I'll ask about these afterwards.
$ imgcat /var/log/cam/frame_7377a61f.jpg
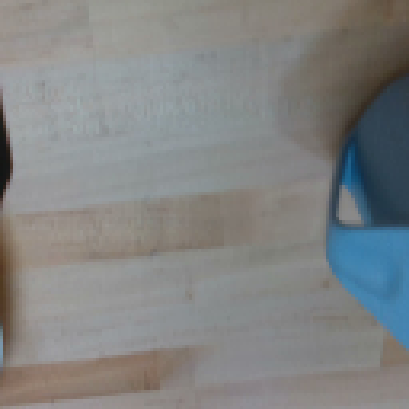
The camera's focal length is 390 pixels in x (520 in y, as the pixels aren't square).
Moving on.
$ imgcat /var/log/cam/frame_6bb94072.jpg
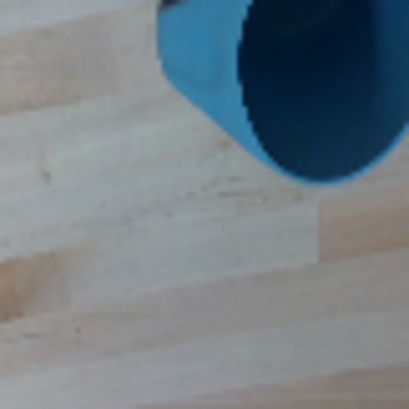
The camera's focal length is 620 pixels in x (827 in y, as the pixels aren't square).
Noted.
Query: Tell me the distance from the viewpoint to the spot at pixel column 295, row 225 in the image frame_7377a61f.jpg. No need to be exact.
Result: 28cm
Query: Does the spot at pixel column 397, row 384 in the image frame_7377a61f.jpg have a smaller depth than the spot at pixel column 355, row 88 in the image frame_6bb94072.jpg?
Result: Nope
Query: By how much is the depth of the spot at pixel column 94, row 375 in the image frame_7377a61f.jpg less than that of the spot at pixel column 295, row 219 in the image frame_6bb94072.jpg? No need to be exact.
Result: 5cm
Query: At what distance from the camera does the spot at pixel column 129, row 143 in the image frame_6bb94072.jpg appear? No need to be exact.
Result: 36cm
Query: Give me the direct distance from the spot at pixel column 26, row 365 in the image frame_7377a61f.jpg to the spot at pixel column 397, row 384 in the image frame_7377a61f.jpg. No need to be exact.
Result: 32cm
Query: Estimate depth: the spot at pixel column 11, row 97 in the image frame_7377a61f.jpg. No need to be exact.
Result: 24cm
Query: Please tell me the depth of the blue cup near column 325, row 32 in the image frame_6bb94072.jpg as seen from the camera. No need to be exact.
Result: 32cm
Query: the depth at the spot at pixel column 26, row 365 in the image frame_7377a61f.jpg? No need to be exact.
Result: 33cm
